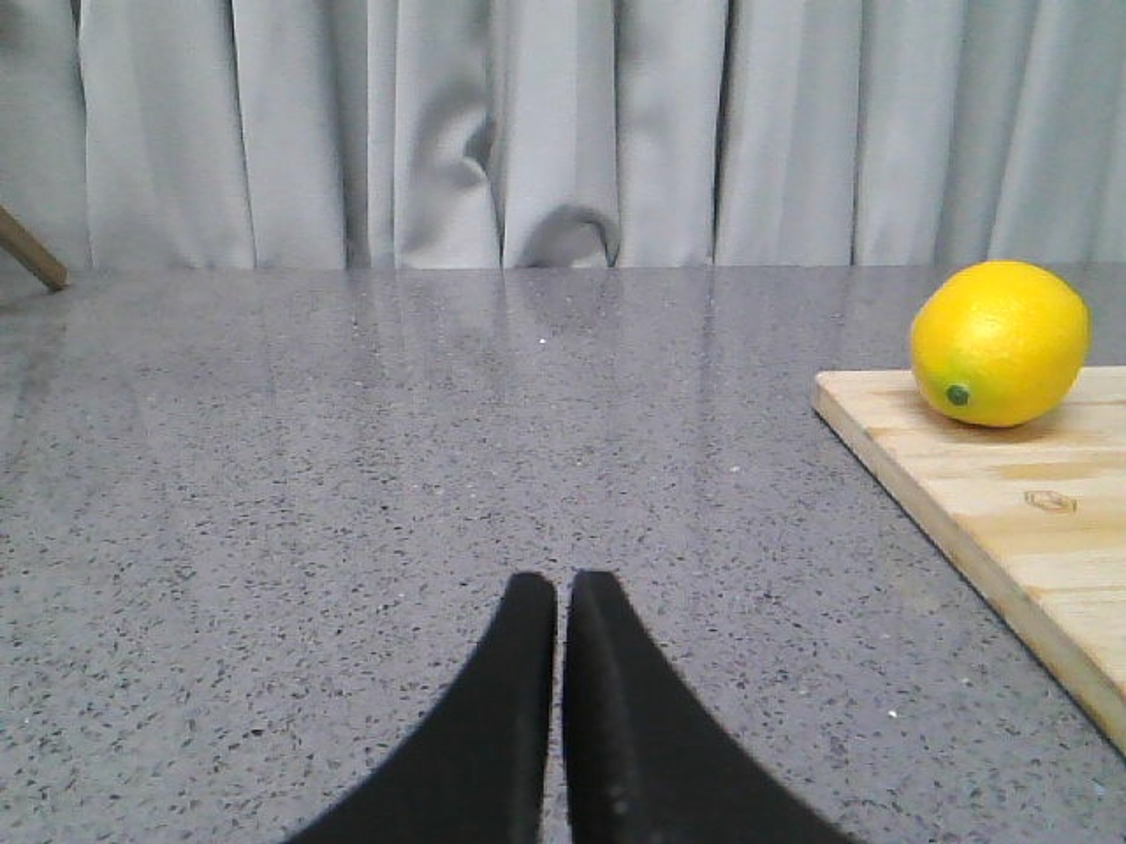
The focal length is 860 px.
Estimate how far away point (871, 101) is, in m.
0.72
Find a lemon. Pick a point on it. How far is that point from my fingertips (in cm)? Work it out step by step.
Where the fingertips would meet: at (561, 632), depth ≈ 11.6 cm
Lemon: at (1003, 334), depth ≈ 34.5 cm
Ahead = object depth - fingertip depth = 34.5 - 11.6 = 22.9 cm
Right of the fingertips ≈ 17.4 cm
Down from the fingertips ≈ -5.3 cm
Total distance = sqrt(ahead^2 + right^2 + down^2) = sqrt(22.9^2 + 17.4^2 + (-5.3)^2) = 29.2 cm
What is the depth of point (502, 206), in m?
0.73
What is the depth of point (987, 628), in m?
0.28
